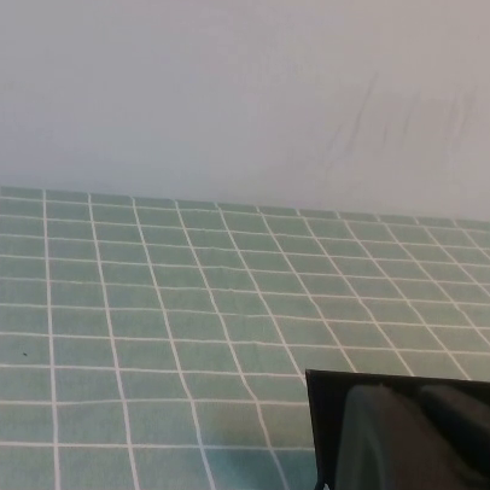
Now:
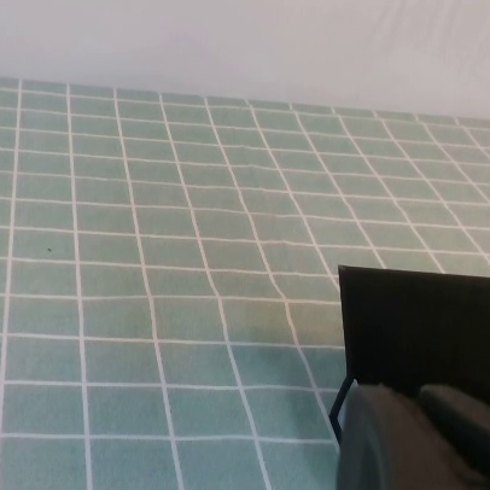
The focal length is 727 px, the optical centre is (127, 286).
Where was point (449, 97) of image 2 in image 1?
[408, 198]
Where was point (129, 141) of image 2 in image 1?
[103, 244]
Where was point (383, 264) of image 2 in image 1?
[351, 365]
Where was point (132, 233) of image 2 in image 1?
[106, 336]
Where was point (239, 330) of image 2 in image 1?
[212, 432]
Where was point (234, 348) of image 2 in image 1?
[208, 451]
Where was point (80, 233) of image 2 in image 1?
[55, 337]
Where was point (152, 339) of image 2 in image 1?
[126, 444]
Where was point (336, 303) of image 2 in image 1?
[305, 404]
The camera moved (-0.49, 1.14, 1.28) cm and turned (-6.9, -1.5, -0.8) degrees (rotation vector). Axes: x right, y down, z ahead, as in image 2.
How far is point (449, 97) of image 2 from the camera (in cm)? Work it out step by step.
Same point in image 1: (408, 198)
Lens distortion: small
Without the rotation = (408, 198) rotated by (6.9, 1.5, 0.8) degrees = (438, 110)
Disparity in y = 110 - 97 = 13 px
Pixels from centre = 110 - 286 = -176 px
Depth = (focal length * move down - pixels from centre * move ahead) / disparity = (727 * 1.14 - (-176) * 1.28) / 13 = (828.78 - (-225.28)) / 13 = 1054.06 / 13 = 81.1 cm
